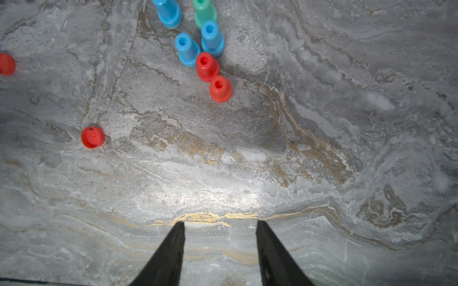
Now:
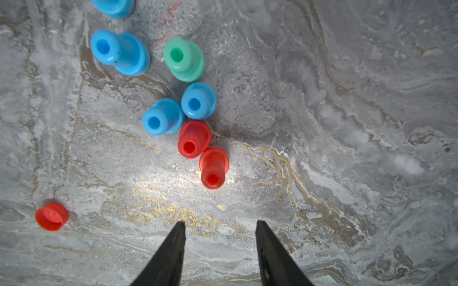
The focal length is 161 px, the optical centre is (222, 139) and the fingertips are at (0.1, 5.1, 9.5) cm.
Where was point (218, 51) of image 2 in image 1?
[226, 13]
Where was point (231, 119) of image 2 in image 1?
[234, 61]
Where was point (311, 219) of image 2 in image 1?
[301, 151]
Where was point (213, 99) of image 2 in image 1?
[222, 40]
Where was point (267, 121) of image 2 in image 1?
[261, 63]
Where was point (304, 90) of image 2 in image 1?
[287, 39]
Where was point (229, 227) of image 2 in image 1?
[231, 156]
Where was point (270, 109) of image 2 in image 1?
[263, 54]
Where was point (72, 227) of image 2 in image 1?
[105, 150]
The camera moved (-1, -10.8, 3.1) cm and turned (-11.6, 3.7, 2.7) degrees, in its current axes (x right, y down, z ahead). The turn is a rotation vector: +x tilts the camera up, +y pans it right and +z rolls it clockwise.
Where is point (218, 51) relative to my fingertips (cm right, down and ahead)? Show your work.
Match in image 1: (226, 13)
Lens distortion: small, but non-square pixels can throw off triangulation
Depth ≈ 12.6 cm
Right of the camera ≈ -0.3 cm
Down from the camera ≈ -6.4 cm
From the fingertips = (right, down, depth) − fingertips = (-0.3, -6.4, 12.6) − (0.1, 5.1, 9.5) = (-0.4, -11.5, 3.1) cm
Between the fingers? no
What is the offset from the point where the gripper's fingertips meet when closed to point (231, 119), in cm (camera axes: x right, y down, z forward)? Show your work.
Match in image 1: (234, 61)
Lens distortion: small
Without the rotation = (234, 61) rotated by (11.6, -3.7, -2.7) degrees = (219, 16)
Shift in y = 16 − 119 = -103 px
Pixels from centre = 16 − 139 = -123 px
Depth = (focal length × move down − pixels from centre × move ahead) ÷ shift = (161 × (-10.8) − (-123) × 3.1) ÷ (-103) = (-1738.8 − (-381.3)) ÷ (-103) = -1357.5 ÷ (-103) = 13.2 cm
Right of the camera = (x − centre x) × depth ÷ focal length = (231 − 222) × 13.2 ÷ 161 = 0.7 cm
Down from the camera = (y − centre y) × depth ÷ focal length = (119 − 139) × 13.2 ÷ 161 = -1.6 cm
From the fingertips = (right, down, depth) − fingertips = (0.7, -1.6, 13.2) − (0.1, 5.1, 9.5) = (0.6, -6.7, 3.7) cm
Between the fingers? no
